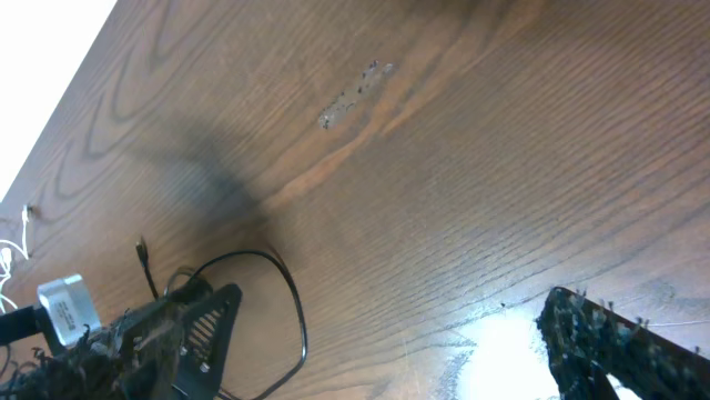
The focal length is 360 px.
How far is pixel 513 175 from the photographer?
0.838ft

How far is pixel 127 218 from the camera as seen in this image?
47.9 centimetres

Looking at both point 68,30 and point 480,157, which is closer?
point 480,157

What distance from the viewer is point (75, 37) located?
1.490 ft

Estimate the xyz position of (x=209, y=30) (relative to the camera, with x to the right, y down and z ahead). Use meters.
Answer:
(-0.151, -0.177, 0.378)

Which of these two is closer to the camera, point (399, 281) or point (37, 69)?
point (399, 281)

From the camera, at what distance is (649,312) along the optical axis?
22.6cm

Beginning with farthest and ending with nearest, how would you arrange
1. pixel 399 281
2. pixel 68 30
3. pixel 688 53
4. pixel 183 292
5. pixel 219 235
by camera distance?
pixel 68 30 > pixel 219 235 > pixel 183 292 > pixel 399 281 > pixel 688 53

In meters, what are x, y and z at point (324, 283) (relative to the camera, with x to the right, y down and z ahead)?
(-0.025, 0.080, 0.340)

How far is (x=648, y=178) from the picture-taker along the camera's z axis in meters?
0.22

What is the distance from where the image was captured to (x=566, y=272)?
0.806 feet

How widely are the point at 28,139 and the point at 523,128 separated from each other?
0.70 meters

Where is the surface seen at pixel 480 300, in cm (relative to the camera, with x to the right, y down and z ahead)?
(9.9, 7.8, 27.4)

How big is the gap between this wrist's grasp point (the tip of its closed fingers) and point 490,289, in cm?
20.7

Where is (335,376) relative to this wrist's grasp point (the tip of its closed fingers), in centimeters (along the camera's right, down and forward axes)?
(-1.5, 13.5, 24.9)

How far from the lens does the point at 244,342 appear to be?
397 millimetres

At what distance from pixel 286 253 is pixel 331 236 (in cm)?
5.6

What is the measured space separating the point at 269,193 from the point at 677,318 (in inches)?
12.81

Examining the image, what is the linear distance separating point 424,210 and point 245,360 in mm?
269

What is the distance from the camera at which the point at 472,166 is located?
268mm

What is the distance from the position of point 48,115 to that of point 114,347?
2.122 ft

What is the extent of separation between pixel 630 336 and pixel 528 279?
207 millimetres

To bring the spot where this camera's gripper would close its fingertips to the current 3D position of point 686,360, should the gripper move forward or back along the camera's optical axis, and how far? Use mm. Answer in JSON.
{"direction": "back", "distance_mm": 36}

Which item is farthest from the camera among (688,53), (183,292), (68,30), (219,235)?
(68,30)

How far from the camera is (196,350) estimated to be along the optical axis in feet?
0.83

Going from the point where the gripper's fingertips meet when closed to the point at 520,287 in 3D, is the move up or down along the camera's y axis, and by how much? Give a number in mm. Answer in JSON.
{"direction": "down", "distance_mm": 29}
